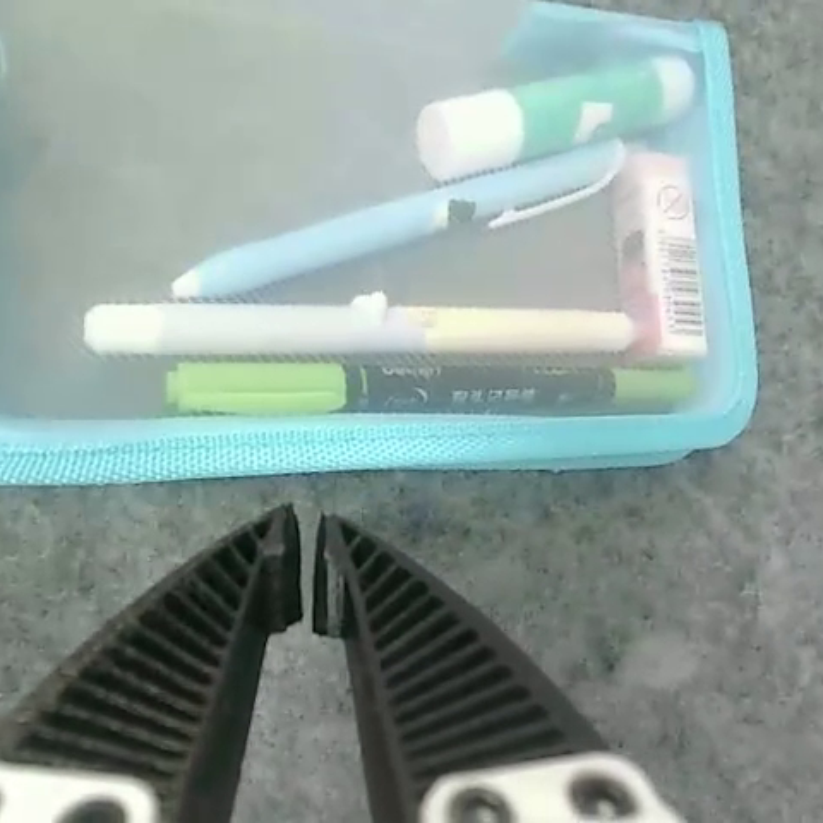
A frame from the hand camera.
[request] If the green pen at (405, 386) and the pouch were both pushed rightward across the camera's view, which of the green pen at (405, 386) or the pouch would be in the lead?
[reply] the green pen
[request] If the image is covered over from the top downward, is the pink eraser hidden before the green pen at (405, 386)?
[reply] yes
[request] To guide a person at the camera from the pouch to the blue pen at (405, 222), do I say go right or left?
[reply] right
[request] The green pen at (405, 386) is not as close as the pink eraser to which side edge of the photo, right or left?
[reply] right
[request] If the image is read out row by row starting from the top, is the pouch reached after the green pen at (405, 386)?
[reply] no
